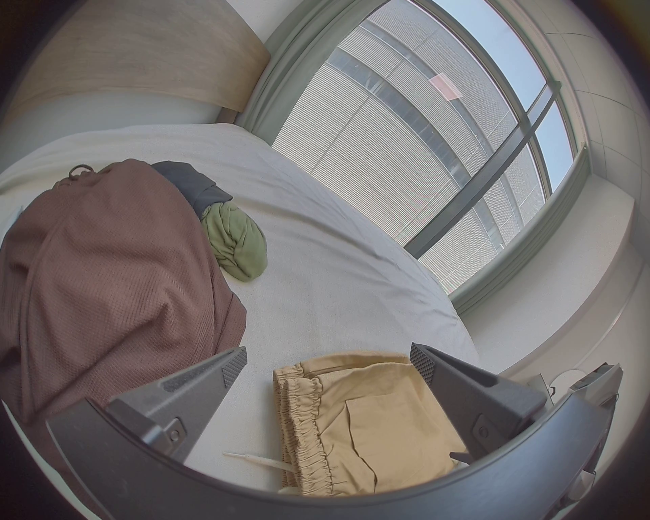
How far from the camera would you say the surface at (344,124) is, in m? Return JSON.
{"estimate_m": 0.930}
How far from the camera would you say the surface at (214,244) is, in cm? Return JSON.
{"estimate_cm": 21.0}
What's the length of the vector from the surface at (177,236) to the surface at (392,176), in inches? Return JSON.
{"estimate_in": 50.7}
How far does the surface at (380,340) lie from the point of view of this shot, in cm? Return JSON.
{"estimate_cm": 32.5}
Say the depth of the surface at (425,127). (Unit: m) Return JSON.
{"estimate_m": 0.907}
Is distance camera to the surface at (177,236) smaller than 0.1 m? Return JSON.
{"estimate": false}
